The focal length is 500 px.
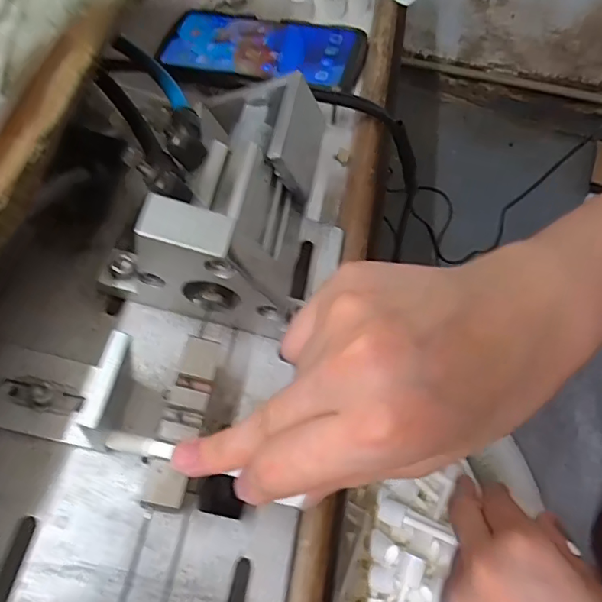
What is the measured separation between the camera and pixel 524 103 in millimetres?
1376

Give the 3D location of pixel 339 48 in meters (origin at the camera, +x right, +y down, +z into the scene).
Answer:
(0.031, -0.205, 0.402)

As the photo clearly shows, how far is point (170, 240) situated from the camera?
7.78 inches

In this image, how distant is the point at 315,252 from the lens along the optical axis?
0.300 m

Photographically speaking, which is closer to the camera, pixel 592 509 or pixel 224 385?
pixel 224 385

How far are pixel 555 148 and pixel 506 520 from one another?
136.8 centimetres

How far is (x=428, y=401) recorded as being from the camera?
0.142 metres

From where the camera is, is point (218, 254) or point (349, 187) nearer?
point (218, 254)

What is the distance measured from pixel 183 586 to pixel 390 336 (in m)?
0.146

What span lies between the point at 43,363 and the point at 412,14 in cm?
143.7

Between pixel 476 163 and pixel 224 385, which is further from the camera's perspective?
pixel 476 163

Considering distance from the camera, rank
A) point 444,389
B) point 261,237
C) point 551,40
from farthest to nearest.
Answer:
point 551,40 → point 261,237 → point 444,389

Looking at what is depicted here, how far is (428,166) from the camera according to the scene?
136.4cm

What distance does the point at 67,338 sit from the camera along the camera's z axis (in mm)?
240

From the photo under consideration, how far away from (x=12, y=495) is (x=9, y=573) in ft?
0.094

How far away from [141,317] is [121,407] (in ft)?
0.174

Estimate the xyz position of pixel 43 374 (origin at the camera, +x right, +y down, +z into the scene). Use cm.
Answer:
(-11.5, 3.3, 22.3)

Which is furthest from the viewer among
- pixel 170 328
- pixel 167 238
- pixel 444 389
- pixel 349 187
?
pixel 349 187

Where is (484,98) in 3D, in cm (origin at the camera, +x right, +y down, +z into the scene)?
(52.6, -58.1, 142.2)

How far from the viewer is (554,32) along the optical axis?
1242 millimetres

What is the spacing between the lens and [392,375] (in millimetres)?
140

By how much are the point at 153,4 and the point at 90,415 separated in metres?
0.440

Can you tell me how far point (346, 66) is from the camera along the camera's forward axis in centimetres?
39.0
